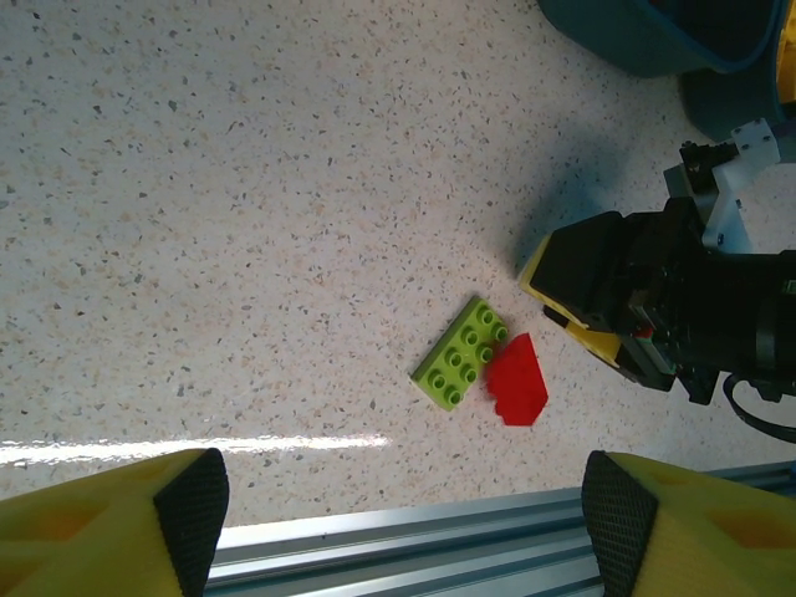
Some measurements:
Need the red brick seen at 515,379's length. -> ~5.3 cm
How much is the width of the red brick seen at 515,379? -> ~3.4 cm
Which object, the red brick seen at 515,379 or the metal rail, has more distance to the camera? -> The metal rail
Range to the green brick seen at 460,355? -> ~27.9 cm
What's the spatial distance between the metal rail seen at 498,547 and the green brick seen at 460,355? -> ~16.4 cm
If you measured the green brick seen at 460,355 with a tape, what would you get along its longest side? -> ~6.3 cm
